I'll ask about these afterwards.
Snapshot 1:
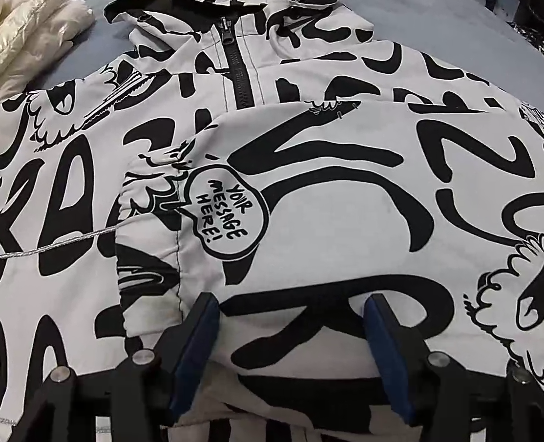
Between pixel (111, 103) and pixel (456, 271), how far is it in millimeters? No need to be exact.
In the real scene, pixel (456, 271) and pixel (111, 103) are separated by 263 millimetres, point to point.
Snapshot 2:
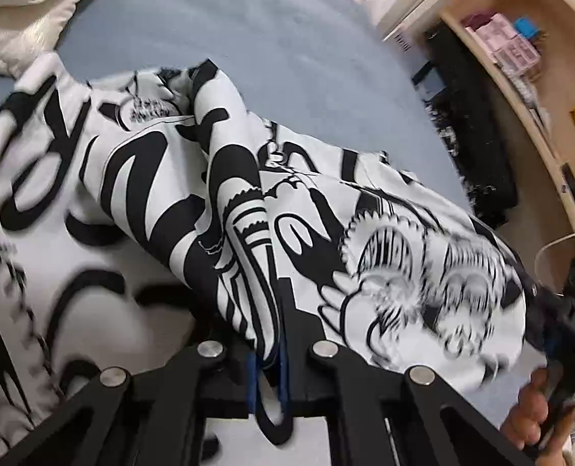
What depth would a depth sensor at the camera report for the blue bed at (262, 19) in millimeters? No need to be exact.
The blue bed at (262, 19) has a depth from the camera of 418 millimetres.
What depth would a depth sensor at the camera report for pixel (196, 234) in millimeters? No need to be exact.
The z-distance from the camera to pixel (196, 234) is 112 millimetres.
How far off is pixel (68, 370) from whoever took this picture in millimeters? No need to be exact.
As far as I can tell, pixel (68, 370) is 124 millimetres from the camera.
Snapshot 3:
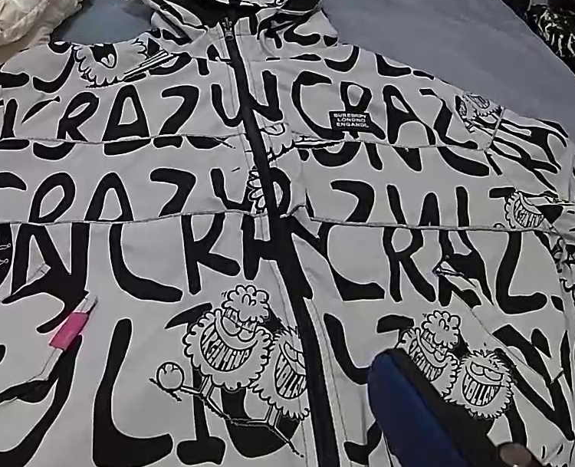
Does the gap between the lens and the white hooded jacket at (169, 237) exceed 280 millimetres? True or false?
True.
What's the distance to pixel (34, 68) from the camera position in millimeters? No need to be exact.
The depth of pixel (34, 68) is 459 millimetres.
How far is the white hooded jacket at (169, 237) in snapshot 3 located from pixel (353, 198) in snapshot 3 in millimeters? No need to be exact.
The Euclidean distance from the white hooded jacket at (169, 237) in snapshot 3 to pixel (353, 198) in snapshot 3 measures 171 millimetres.
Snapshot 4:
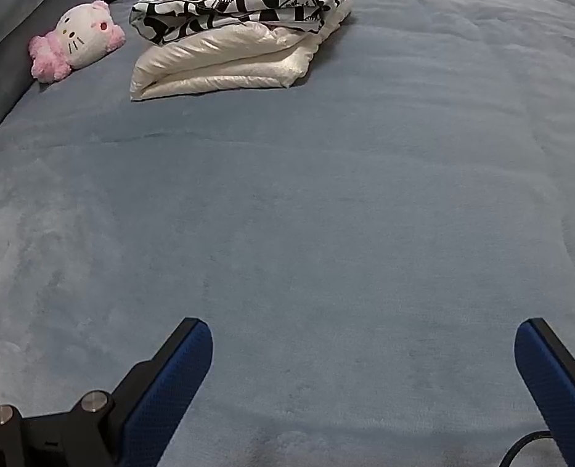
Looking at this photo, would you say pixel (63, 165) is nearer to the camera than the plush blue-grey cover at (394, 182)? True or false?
False.
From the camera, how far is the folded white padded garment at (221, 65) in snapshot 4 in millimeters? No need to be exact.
Relative to the camera, the folded white padded garment at (221, 65) in snapshot 4 sits at a depth of 515 millimetres.
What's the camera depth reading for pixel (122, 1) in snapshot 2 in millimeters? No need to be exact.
The estimated depth of pixel (122, 1) in snapshot 2 from the camera is 252 millimetres.
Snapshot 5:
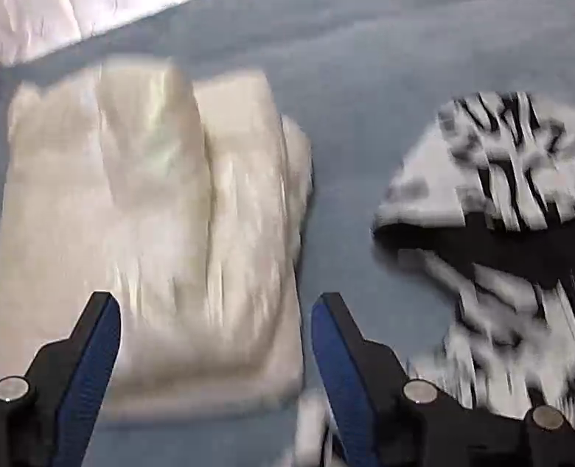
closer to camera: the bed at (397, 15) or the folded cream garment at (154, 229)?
In the comparison between the bed at (397, 15) and the folded cream garment at (154, 229), the closer to the camera is the folded cream garment.
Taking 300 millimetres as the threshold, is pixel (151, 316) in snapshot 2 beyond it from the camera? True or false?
False.
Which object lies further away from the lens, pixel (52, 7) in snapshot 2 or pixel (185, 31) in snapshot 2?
Of the pair pixel (52, 7) in snapshot 2 and pixel (185, 31) in snapshot 2, the one farther out is pixel (185, 31) in snapshot 2.
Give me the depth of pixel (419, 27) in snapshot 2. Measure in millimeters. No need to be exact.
The z-distance from the camera to pixel (419, 27) in snapshot 2 is 1138 millimetres.
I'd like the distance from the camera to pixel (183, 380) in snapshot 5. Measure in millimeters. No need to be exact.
Pixel (183, 380) in snapshot 5 has a depth from the camera of 319 millimetres.
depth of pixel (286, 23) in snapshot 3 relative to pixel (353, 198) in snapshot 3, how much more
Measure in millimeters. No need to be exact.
The depth offset of pixel (286, 23) in snapshot 3 relative to pixel (353, 198) in snapshot 3 is 162 millimetres.
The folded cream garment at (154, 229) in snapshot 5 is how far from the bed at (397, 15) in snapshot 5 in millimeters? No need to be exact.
Going straight from the bed at (397, 15) in snapshot 5 to the folded cream garment at (154, 229) in snapshot 5 covers 593 millimetres.
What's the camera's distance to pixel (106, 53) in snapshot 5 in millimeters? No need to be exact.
The estimated depth of pixel (106, 53) in snapshot 5 from the camera is 894 millimetres.
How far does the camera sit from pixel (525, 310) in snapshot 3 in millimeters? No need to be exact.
The estimated depth of pixel (525, 310) in snapshot 3 from the camera is 370 millimetres.
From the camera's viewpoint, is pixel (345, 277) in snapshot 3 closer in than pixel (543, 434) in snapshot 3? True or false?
False.
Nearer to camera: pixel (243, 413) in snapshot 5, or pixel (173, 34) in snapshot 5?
Of pixel (243, 413) in snapshot 5 and pixel (173, 34) in snapshot 5, the shallower in depth is pixel (243, 413) in snapshot 5.
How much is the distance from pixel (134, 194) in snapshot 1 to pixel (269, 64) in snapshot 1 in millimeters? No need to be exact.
distance from pixel (134, 194) in snapshot 1 to pixel (269, 64) in snapshot 1 is roughly 157 millimetres
